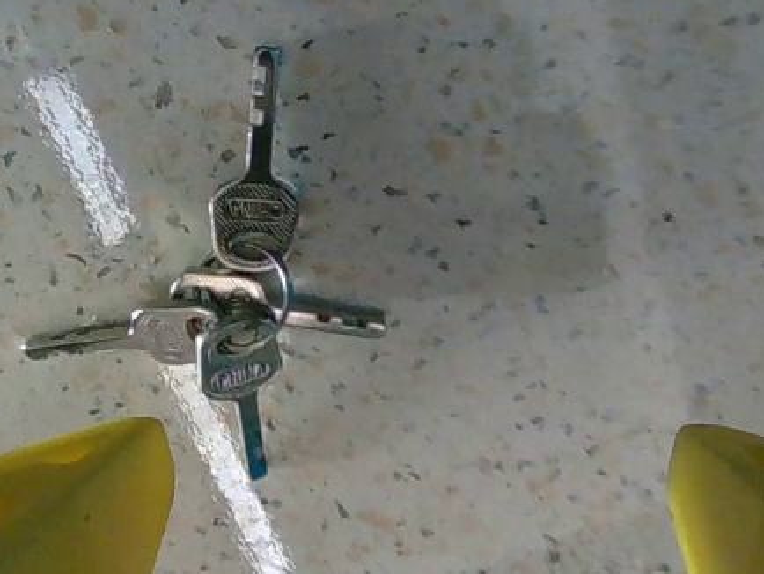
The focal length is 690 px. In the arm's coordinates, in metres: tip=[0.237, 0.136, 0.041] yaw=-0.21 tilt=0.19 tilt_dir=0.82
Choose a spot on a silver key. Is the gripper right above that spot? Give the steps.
Silver key: at (315, 314)
Spot straight below the gripper: (400, 337)
Error right in the picture ≈ -0.016 m
Error up in the picture ≈ 0.007 m
Picture right, in the arm's axes = (cos(yaw), sin(yaw)) = (cos(-0.21), sin(-0.21)) = (0.978, -0.208)
Picture up, in the arm's axes = (-sin(yaw), cos(yaw)) = (0.208, 0.978)
Move = error right × picture right + error up × picture up = -0.016 × (0.978, -0.208) + 0.007 × (0.208, 0.978) = (-0.014, 0.010) m
Goal = tip + move = (0.237, 0.136) + (-0.014, 0.010) = (0.223, 0.146) m
Length of the move = √((-0.014)² + 0.010²) = 0.017 m
Lined up (within 0.02 m)? 0.017 < 0.02, so yes
